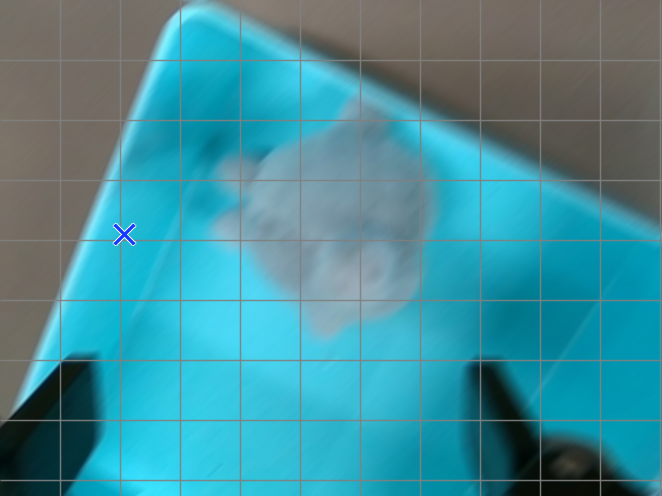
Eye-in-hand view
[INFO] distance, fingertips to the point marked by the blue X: 0.142 m
